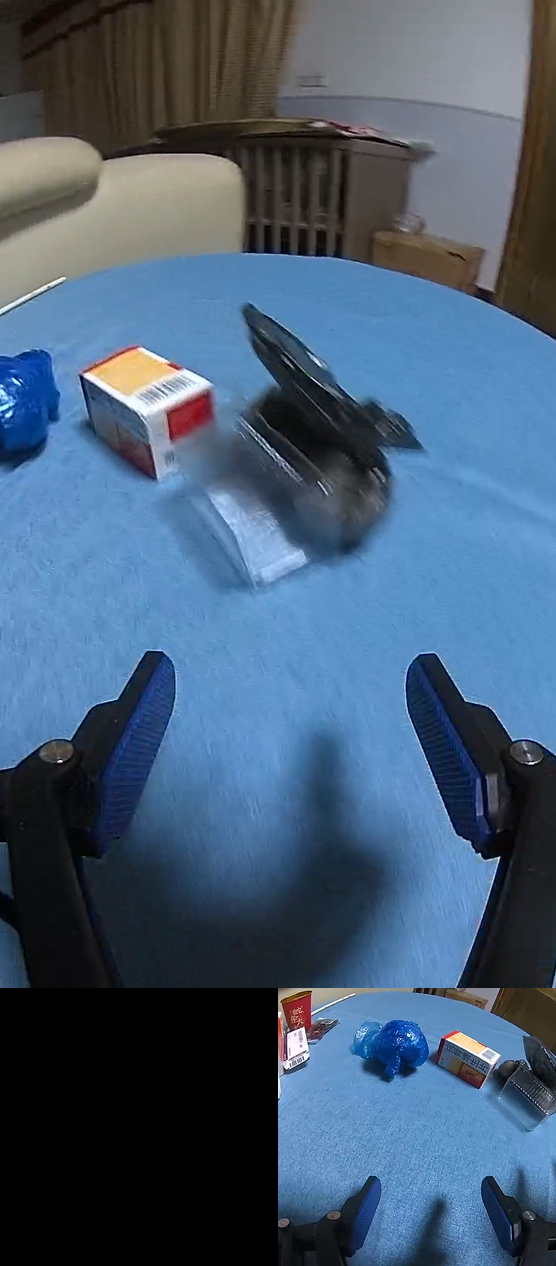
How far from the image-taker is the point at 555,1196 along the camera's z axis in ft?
0.537

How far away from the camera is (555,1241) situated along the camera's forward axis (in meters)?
0.053

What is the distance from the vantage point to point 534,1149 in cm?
20.0

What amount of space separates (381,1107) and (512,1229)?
175mm

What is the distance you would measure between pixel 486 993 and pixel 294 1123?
2636mm

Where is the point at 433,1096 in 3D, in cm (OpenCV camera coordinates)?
(2.0, -3.8, 22.5)

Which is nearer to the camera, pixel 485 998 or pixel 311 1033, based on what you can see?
pixel 311 1033

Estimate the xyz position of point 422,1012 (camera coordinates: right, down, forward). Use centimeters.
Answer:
(0.9, -30.1, 41.1)

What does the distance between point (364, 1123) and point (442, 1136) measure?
0.273 feet

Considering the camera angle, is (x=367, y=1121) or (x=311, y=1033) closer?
(x=367, y=1121)

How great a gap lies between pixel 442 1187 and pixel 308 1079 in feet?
0.714

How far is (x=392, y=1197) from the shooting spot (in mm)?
147

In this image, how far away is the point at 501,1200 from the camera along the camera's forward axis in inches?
3.27

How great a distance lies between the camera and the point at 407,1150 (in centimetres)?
17.6

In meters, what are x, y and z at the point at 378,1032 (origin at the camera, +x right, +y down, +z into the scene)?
(-0.058, -0.136, 0.237)

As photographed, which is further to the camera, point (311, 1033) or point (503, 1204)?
point (311, 1033)

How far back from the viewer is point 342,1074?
227 mm

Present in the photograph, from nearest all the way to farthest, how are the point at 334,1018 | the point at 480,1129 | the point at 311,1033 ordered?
the point at 480,1129
the point at 311,1033
the point at 334,1018

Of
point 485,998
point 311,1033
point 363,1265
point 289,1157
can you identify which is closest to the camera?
point 363,1265

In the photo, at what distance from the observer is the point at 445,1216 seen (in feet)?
0.468

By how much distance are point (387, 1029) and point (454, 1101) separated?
12.3cm

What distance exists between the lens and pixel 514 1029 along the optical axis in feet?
1.600

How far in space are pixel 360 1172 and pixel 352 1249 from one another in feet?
0.320
